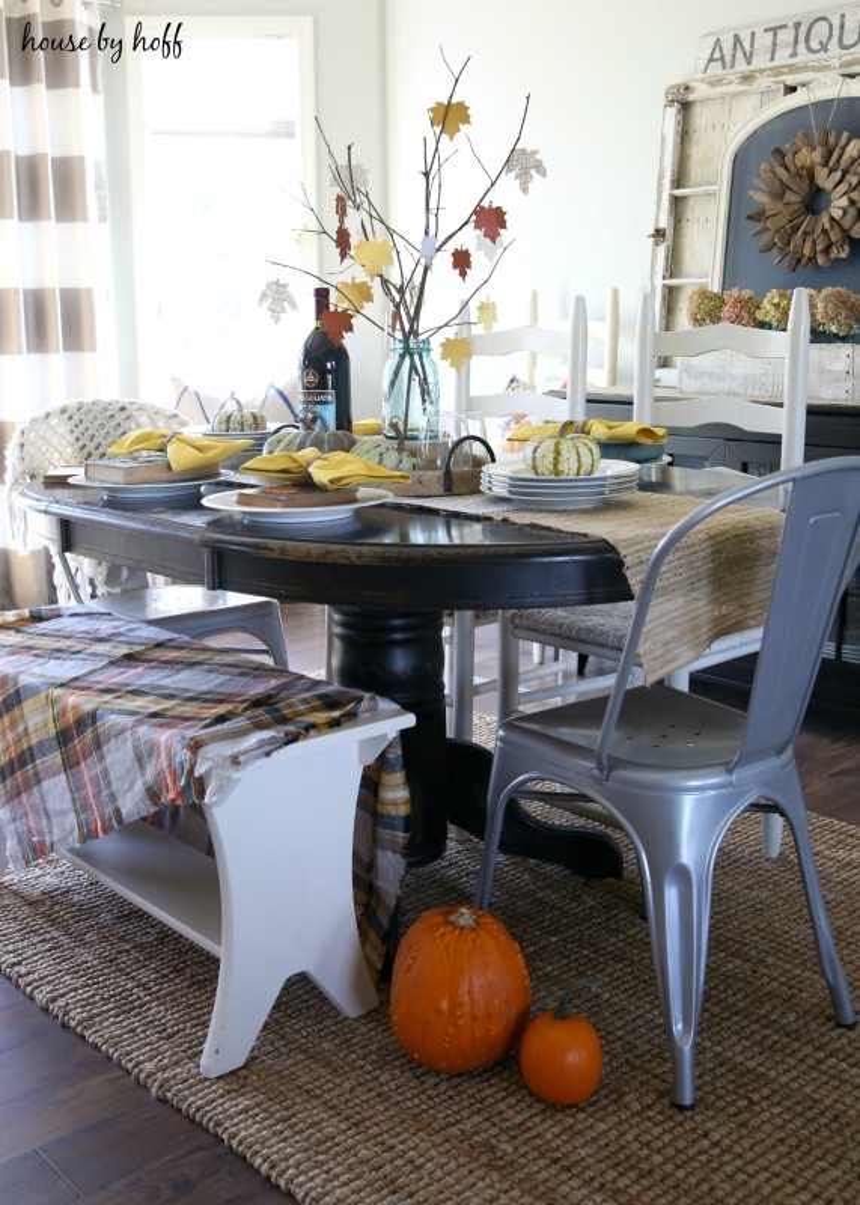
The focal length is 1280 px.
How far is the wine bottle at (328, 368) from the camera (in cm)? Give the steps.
Edge pixels: (323, 286), (326, 431)
Physical size: about 26.6 cm
Size in pixels = sqrt((326 - 323)^2 + (431 - 286)^2) = 145 px
Distance from the camera = focal length * physical size / size in pixels = 1280 * 26.6 / 145 = 234.8 cm
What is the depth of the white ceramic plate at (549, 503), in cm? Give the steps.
Edge pixels: (482, 496), (633, 493)
Physical size: about 21.8 cm
Size in pixels = sqrt((633 - 482)^2 + (496 - 493)^2) = 151 px
Distance from the camera = focal length * physical size / size in pixels = 1280 * 21.8 / 151 = 184.8 cm
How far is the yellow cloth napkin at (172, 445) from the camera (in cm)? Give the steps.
Edge pixels: (114, 441), (248, 450)
Physical size: about 22.6 cm
Size in pixels = sqrt((248 - 114)^2 + (450 - 441)^2) = 134 px
Distance from the camera = focal length * physical size / size in pixels = 1280 * 22.6 / 134 = 215.9 cm
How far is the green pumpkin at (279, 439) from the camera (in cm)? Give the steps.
Edge pixels: (263, 454), (300, 430)
Physical size: about 7.5 cm
Size in pixels = sqrt((300 - 263)^2 + (454 - 430)^2) = 44 px
Distance from the camera = focal length * physical size / size in pixels = 1280 * 7.5 / 44 = 218.2 cm
